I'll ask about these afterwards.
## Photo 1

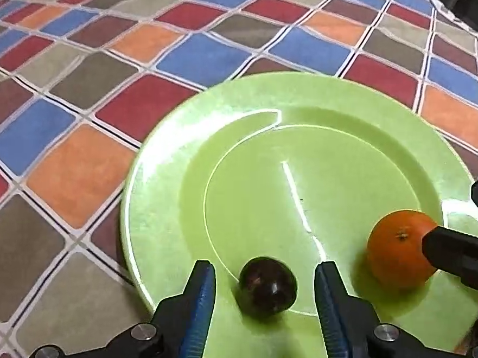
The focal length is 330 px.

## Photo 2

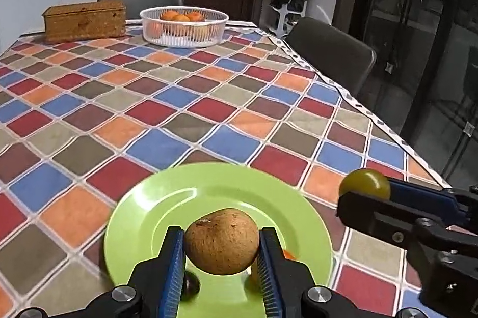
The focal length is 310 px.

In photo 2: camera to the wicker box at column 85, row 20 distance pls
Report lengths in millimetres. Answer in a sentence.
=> The range from the camera to the wicker box at column 85, row 20 is 795 millimetres.
